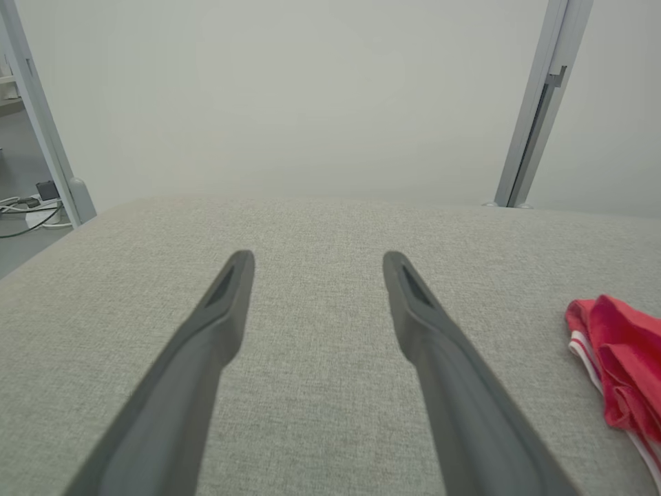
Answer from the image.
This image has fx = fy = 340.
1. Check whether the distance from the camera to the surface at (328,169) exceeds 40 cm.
yes
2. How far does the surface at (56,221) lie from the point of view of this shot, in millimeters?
around 1115 mm
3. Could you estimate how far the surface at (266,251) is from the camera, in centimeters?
around 32.2 cm
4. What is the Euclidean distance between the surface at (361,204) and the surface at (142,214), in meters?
around 0.273 m
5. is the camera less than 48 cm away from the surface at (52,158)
no
